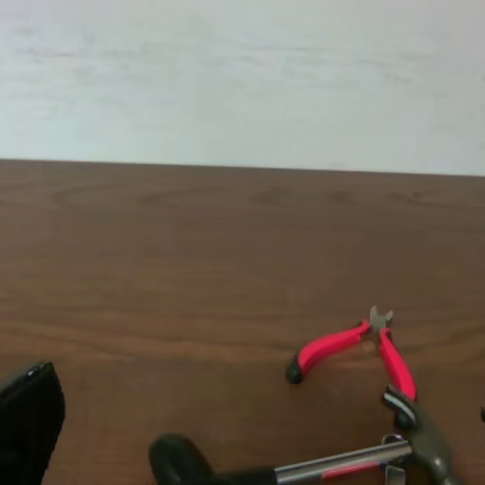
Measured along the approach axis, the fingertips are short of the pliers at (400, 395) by 14 cm.
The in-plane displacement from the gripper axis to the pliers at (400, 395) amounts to 8 cm to the right and 14 cm down.
